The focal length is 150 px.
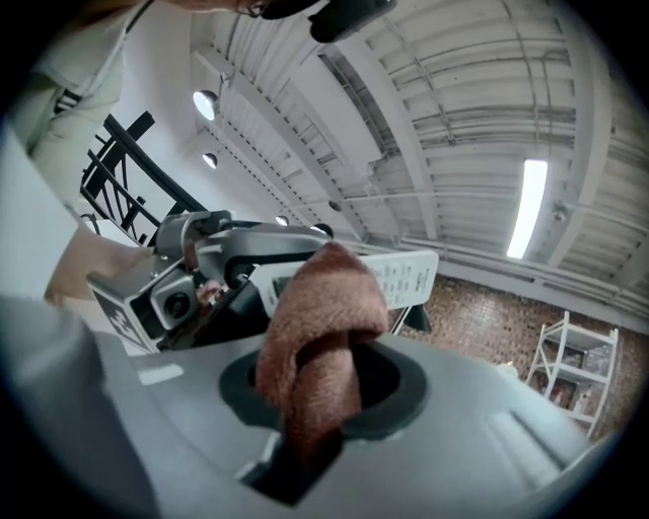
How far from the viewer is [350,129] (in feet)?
5.087

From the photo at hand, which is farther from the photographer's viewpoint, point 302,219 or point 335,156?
point 302,219

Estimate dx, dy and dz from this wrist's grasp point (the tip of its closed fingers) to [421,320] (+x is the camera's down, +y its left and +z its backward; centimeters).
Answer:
(23.2, -40.2, -44.3)

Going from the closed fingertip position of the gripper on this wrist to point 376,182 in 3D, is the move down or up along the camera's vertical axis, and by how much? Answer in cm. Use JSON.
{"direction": "up", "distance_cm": 113.7}

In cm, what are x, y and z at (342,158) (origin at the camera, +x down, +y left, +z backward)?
(-146.0, -23.9, -214.2)

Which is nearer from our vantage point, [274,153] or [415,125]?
[415,125]

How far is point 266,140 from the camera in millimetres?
3069

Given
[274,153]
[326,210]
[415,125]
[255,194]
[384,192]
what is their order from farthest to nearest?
1. [255,194]
2. [326,210]
3. [274,153]
4. [384,192]
5. [415,125]

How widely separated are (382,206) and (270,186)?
4608 mm

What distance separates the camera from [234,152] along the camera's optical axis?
448.8 cm

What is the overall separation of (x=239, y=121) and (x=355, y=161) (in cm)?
335.7

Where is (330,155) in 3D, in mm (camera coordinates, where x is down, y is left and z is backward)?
(-1809, -60, -2561)

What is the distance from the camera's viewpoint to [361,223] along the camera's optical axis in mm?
3831

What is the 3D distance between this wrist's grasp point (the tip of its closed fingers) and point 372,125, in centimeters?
219.5

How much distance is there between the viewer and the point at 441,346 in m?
1.690

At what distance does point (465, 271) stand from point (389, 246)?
170.3 centimetres

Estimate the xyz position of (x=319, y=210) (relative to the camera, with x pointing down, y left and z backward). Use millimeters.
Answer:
(-1320, 213, -4629)

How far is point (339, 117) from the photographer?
147.5cm

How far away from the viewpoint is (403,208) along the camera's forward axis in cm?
253.3

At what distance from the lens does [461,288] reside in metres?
1.956

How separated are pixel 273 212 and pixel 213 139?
3801 millimetres

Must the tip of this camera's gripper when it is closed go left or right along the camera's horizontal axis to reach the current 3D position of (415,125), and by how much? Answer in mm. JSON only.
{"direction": "right", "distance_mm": 1023}

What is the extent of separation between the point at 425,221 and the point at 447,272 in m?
1.004

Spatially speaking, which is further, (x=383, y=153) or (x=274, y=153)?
(x=274, y=153)

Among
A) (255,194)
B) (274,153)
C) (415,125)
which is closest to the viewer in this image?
(415,125)

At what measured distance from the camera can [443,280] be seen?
223.5 cm

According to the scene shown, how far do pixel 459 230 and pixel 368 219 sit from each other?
1.963m
